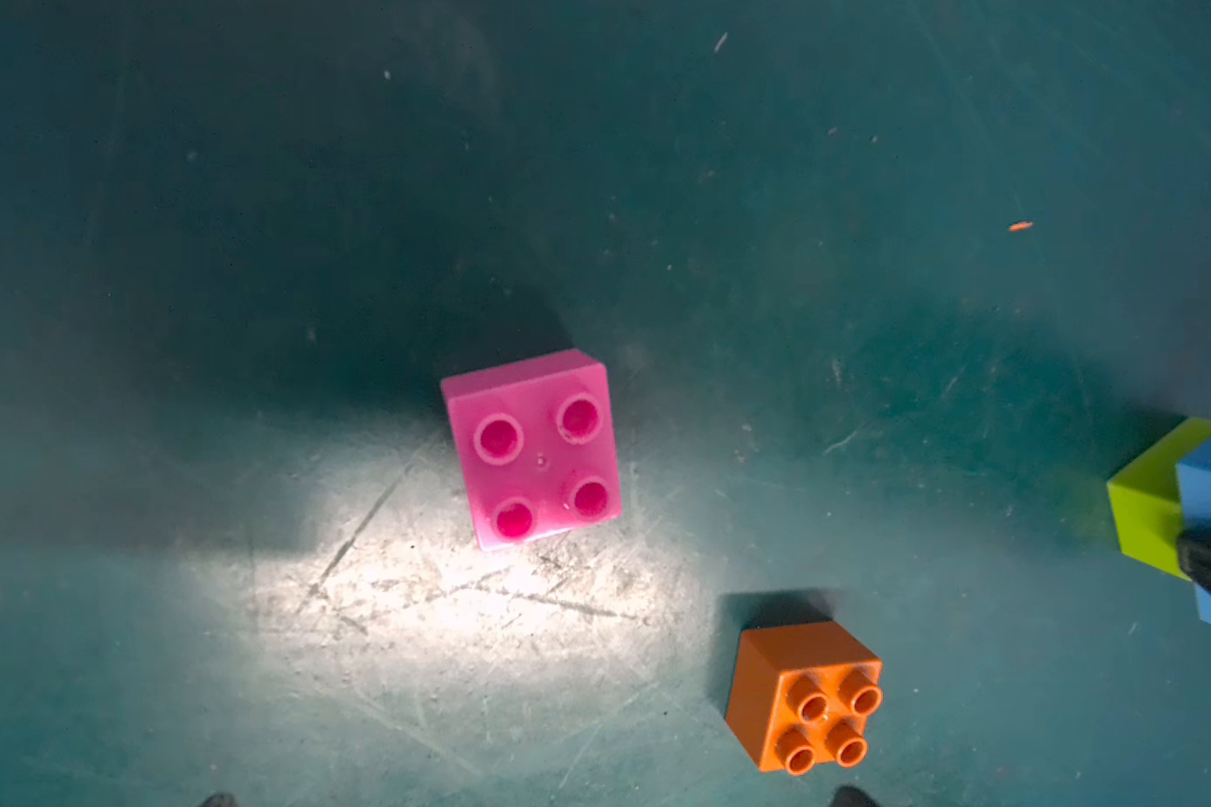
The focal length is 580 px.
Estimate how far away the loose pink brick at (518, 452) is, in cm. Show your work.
Physical size ≈ 3.0 cm
Edge pixels: (462, 466), (613, 429)
Apparent size = √((613 − 462)² + (466 − 429)²) = 155 px
Distance = focal length × physical size ÷ apparent size = 580 × 3.0 ÷ 155 = 11.2 cm
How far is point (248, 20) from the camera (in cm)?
9.8
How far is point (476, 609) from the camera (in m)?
0.145
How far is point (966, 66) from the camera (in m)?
0.127
